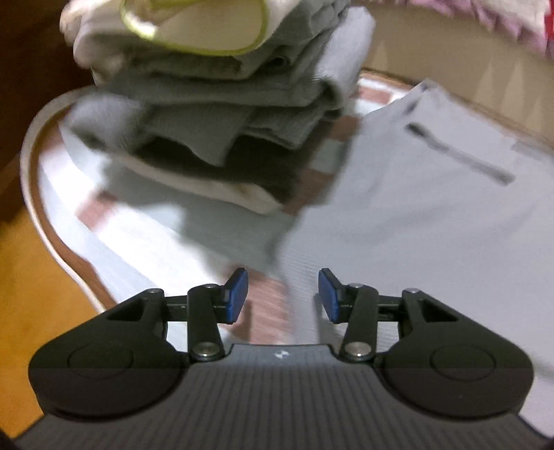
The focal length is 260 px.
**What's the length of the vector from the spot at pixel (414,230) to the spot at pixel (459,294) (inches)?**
Around 2.8 inches.

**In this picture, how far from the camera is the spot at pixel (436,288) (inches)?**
Approximately 6.8 inches.

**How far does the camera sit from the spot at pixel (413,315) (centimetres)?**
About 7.6 centimetres from the camera.

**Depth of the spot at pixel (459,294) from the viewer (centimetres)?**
16.6 centimetres.

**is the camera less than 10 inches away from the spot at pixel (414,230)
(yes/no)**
yes

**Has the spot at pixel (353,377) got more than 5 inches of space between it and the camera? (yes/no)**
no

